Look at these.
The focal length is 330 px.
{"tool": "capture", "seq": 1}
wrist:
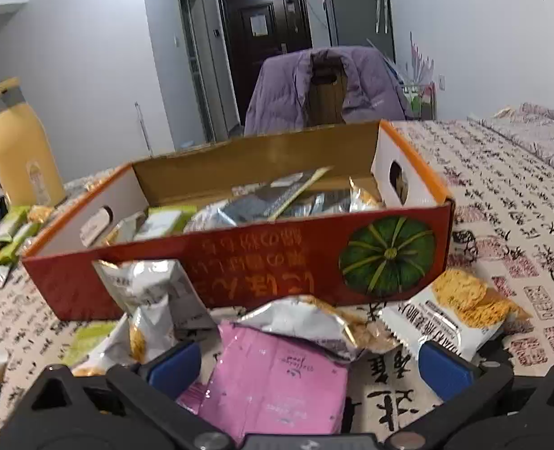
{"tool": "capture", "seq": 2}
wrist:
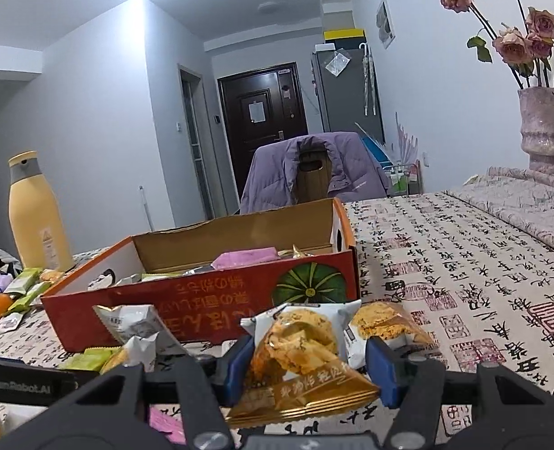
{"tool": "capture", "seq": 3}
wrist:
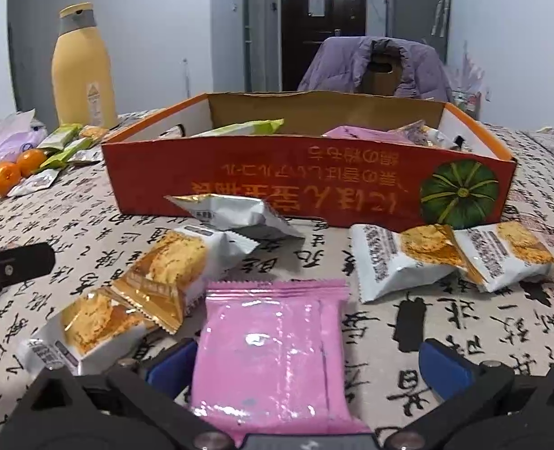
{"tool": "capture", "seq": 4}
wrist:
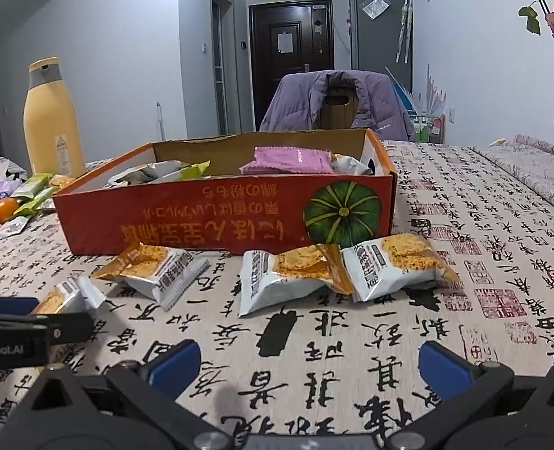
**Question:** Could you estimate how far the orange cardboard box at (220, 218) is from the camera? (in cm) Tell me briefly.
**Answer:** Approximately 26.6 cm.

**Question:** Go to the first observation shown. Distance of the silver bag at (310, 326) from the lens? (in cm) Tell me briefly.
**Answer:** I'd say 14.4 cm.

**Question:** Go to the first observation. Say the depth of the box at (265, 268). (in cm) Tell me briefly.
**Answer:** Estimated at 19.7 cm.

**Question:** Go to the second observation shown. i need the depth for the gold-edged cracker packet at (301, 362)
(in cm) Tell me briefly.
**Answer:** 11.1 cm from the camera.

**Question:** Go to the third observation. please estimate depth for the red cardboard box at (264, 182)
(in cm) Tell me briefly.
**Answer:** Roughly 23.8 cm.

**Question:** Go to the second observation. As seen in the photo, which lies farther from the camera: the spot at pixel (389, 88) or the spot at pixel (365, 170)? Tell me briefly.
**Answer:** It's the spot at pixel (389, 88).

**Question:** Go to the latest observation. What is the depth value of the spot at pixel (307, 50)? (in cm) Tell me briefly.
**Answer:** The camera is 424.4 cm from the spot at pixel (307, 50).

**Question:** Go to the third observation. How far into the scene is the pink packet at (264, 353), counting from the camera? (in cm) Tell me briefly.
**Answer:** Around 11.9 cm.

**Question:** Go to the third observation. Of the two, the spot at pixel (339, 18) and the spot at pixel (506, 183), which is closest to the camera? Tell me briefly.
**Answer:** That's the spot at pixel (506, 183).

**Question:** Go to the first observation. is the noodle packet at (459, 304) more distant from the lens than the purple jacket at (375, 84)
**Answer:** Nope

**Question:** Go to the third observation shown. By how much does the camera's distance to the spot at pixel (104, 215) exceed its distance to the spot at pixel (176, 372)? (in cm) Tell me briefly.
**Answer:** The gap is 18.8 cm.

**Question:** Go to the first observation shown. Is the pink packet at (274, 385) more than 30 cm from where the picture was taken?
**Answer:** Nope

